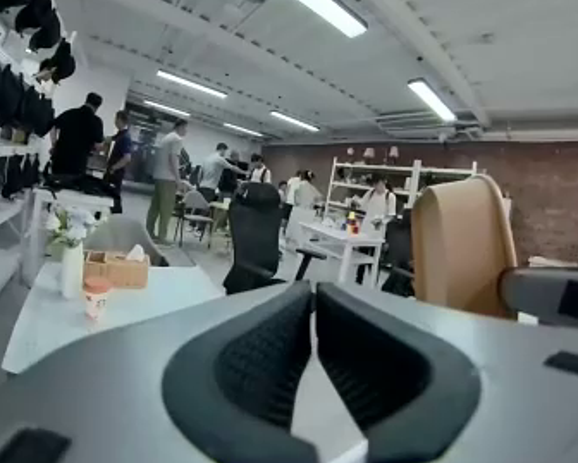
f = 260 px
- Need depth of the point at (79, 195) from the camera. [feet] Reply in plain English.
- Maybe 6.0 feet.
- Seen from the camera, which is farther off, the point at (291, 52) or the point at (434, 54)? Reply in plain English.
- The point at (291, 52) is farther.
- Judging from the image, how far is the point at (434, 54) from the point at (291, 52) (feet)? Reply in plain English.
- Roughly 6.2 feet.
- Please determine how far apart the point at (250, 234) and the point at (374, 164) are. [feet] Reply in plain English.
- Approximately 12.6 feet.
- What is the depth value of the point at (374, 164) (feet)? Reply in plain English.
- I'd say 16.1 feet.
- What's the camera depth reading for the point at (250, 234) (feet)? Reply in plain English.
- Its depth is about 6.3 feet.
